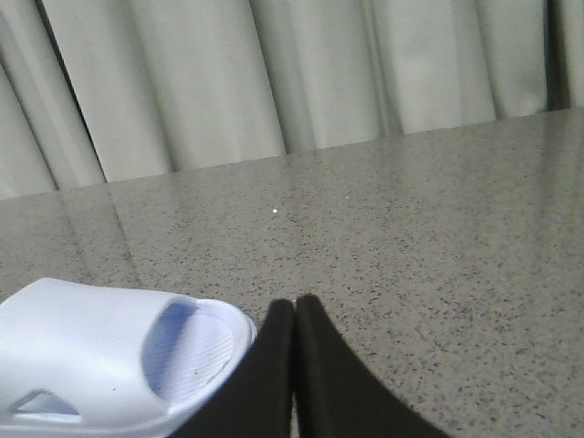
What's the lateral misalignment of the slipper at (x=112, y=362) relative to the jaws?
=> 3.2 inches left
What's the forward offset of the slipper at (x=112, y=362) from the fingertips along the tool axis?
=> about 2.6 inches
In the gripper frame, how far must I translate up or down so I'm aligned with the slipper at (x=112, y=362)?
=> 2.5 inches down
